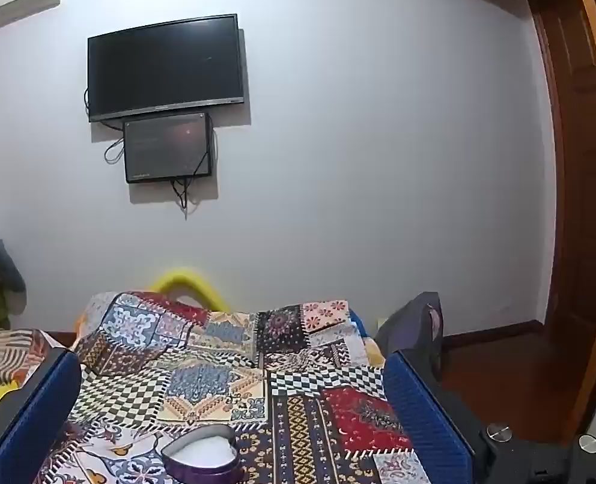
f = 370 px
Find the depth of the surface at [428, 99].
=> 1.67 meters.
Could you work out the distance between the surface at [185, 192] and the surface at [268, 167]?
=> 0.39 meters.
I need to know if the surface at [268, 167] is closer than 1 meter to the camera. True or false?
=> False.
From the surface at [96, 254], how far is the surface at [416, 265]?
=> 1.56 meters.
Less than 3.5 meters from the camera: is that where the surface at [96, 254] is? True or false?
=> True.
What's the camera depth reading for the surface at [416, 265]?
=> 1.79 meters.
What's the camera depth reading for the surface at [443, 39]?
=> 1.63 meters.
